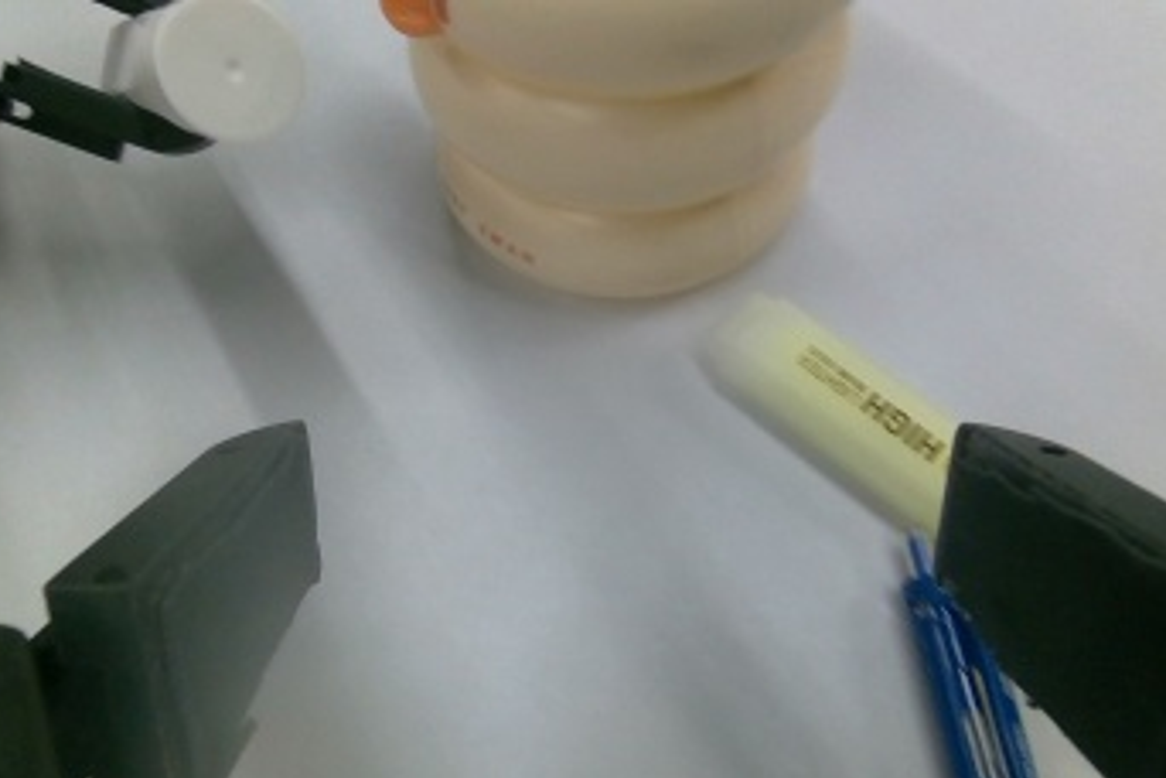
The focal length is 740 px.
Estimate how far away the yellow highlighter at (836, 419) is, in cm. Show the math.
True size ≈ 2.7 cm
Endpoints: (806, 460), (875, 367)
Size in pixels = √((875 - 806)² + (460 - 367)²) = 116 px
Depth = focal length × true size / size in pixels = 740 × 2.7 / 116 = 17.2 cm
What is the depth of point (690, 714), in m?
0.153
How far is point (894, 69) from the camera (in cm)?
23.8
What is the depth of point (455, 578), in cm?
16.8
